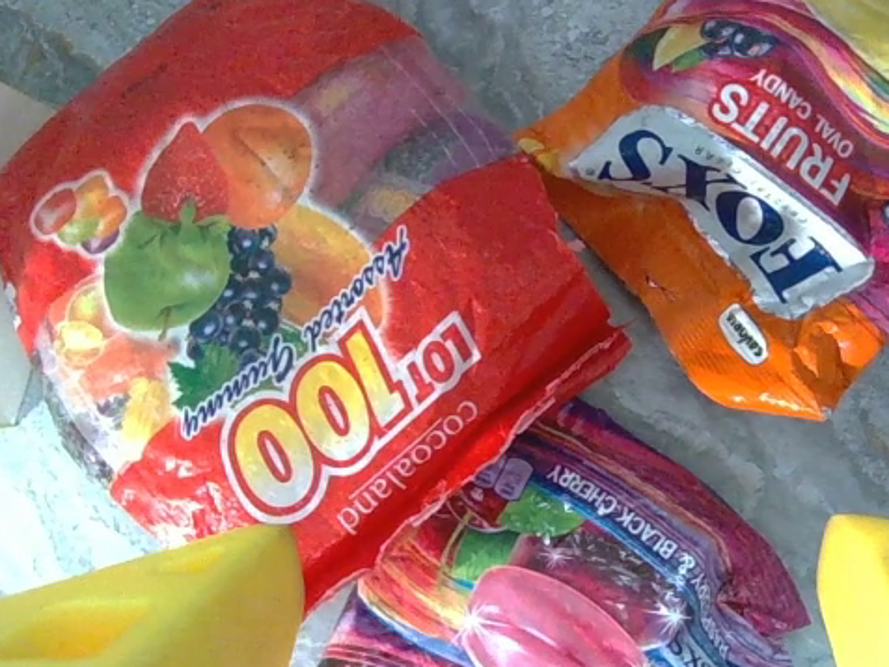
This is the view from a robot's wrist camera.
Horizontally in the image, the red packet near [271, 338] is, relative to the purple packet near [569, 617], to the left.
The way the red packet near [271, 338] must go, vertically in the frame, to land at the purple packet near [569, 617] is down.
